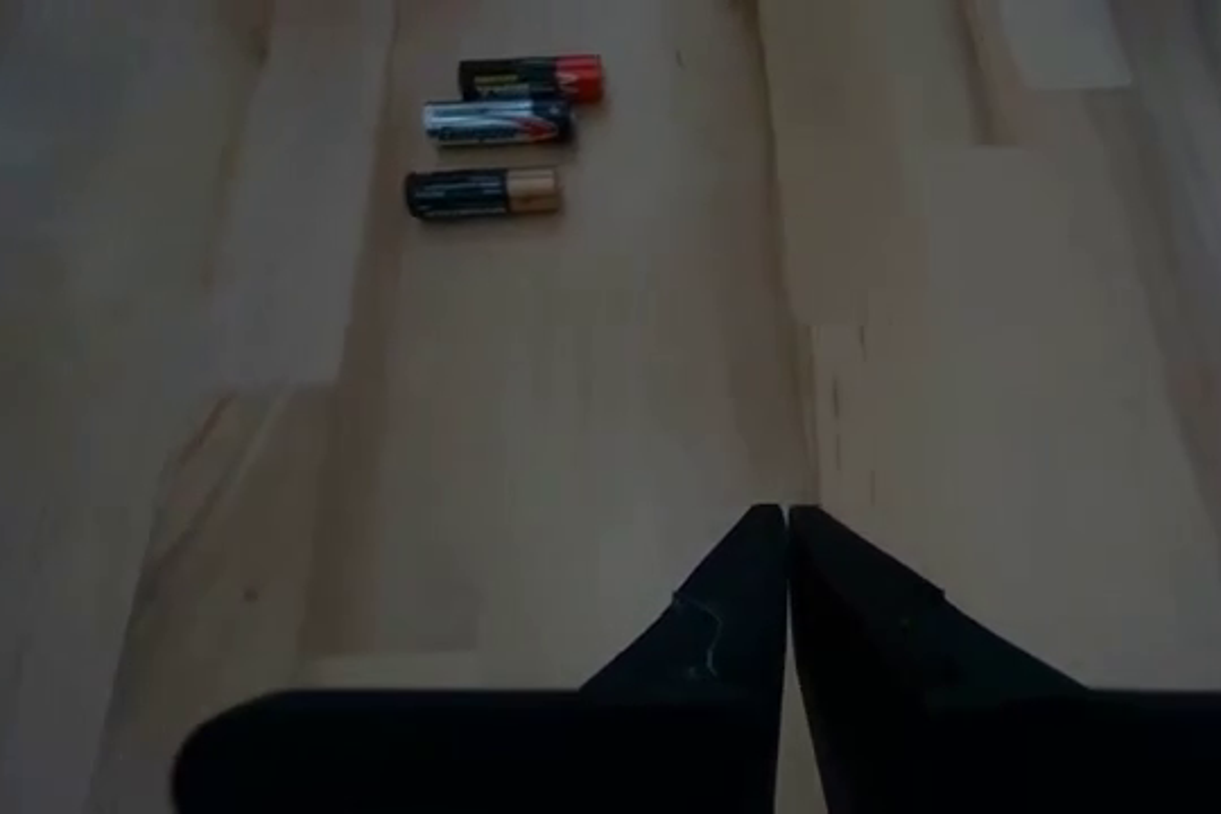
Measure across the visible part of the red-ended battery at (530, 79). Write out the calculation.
Real size ≈ 4.8 cm
Endpoints: (460, 79), (602, 79)
Size in pixels = 602 - 460 = 142 px
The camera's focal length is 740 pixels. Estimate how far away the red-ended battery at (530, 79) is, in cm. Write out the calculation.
Distance = focal length · real size / size in pixels = 740 · 4.8 / 142 = 25.0 cm
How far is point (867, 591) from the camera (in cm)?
7.6
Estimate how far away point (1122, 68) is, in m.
0.267
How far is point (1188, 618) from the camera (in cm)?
19.3
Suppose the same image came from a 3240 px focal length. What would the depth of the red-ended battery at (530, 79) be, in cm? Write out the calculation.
Distance = focal length · real size / size in pixels = 3240 · 4.8 / 142 = 109.5 cm
